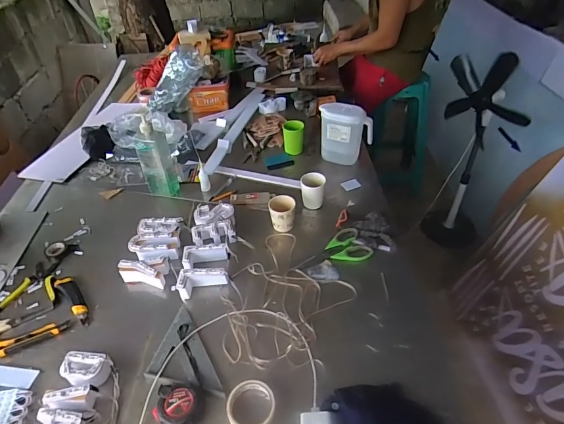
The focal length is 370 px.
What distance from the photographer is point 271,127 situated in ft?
4.95

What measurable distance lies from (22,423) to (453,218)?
6.988 feet

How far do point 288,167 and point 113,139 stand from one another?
68.2cm

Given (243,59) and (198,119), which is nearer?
(198,119)

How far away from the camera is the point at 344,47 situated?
2061 millimetres

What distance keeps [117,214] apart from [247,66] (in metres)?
1.33

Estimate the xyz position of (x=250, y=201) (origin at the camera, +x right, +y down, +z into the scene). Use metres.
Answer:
(-0.101, -0.034, 1.170)

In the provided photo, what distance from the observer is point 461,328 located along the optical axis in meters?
1.62

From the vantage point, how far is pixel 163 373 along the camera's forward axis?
2.475 feet

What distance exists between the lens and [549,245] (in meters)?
1.34

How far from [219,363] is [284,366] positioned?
0.14 metres

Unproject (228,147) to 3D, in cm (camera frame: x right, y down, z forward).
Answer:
(-20.1, -24.3, 138.9)

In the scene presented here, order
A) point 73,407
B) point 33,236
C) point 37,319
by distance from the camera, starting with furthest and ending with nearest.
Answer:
point 33,236 → point 37,319 → point 73,407

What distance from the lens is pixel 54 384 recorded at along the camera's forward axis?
2.477 feet

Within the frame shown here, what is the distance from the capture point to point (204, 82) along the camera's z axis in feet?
5.28

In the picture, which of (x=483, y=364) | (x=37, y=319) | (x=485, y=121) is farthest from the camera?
(x=485, y=121)

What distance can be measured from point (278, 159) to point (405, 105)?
4.154 feet

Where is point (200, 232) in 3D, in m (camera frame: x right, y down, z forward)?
(-0.226, 0.055, 1.020)

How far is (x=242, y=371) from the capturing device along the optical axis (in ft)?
2.50

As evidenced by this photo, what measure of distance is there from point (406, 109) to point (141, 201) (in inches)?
68.36

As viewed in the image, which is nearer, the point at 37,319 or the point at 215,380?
the point at 215,380

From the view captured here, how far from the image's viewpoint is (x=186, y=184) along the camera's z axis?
124.7cm

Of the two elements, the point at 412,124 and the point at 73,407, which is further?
the point at 412,124
